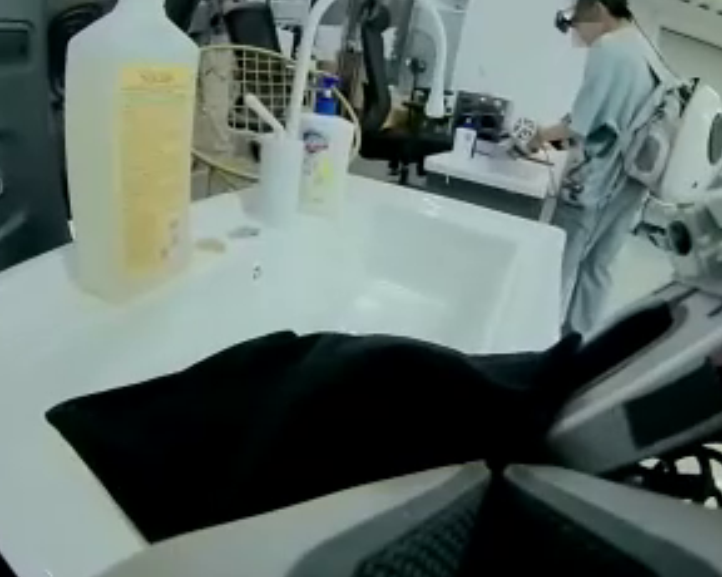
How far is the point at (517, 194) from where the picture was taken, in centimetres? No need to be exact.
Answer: approximately 113 cm
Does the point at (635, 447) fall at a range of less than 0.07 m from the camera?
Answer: no
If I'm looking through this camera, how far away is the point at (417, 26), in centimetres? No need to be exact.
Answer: approximately 456 cm
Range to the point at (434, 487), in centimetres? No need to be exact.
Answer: approximately 9 cm
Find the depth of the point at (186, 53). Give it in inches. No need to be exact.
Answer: approximately 12 in
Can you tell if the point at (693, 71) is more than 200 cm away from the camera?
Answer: yes
